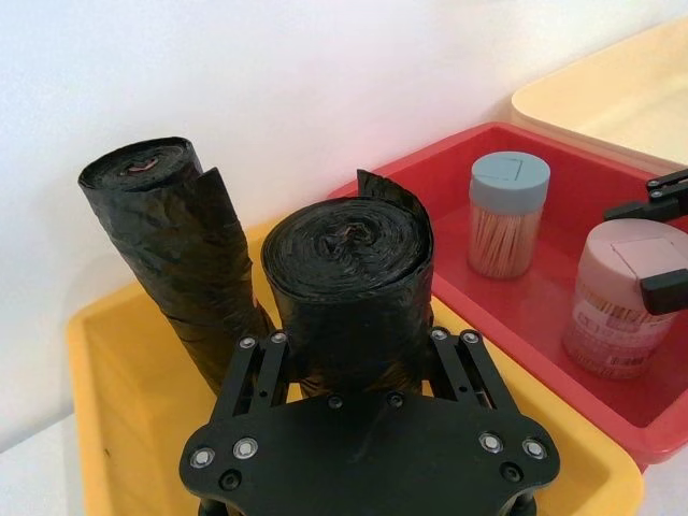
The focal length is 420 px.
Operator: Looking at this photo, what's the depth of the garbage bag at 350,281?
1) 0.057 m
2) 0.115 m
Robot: 2
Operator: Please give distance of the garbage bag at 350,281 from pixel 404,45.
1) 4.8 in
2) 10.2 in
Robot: 2
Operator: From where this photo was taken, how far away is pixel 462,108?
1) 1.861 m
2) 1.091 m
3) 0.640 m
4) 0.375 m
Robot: 4
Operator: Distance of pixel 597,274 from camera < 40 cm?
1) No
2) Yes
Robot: 2
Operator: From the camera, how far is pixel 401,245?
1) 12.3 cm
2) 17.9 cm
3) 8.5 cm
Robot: 1
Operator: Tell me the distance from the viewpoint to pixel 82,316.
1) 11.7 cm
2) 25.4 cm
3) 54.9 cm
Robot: 2
